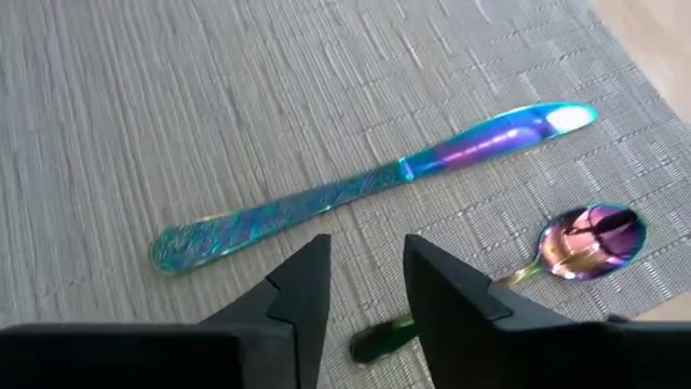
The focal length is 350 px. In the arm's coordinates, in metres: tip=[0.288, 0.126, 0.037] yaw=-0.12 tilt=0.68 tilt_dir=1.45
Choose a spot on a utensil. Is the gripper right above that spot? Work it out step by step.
Utensil: pixel (190, 244)
Spot straight below the gripper: (368, 272)
Offset right in the image ≈ -0.078 m
Offset up in the image ≈ 0.011 m
Image right, in the arm's axes = (cos(yaw), sin(yaw)) = (cos(-0.12), sin(-0.12)) = (0.993, -0.120)
Image up, in the arm's axes = (-sin(yaw), cos(yaw)) = (0.120, 0.993)
Move = offset right × image right + offset up × image up = -0.078 × (0.993, -0.120) + 0.011 × (0.120, 0.993) = (-0.076, 0.020) m
Target = tip + move = (0.288, 0.126) + (-0.076, 0.020) = (0.212, 0.146) m
Length of the move = √((-0.076)² + 0.020²) = 0.079 m
Lined up (within 0.02 m)? 0.079 ≥ 0.02, so no
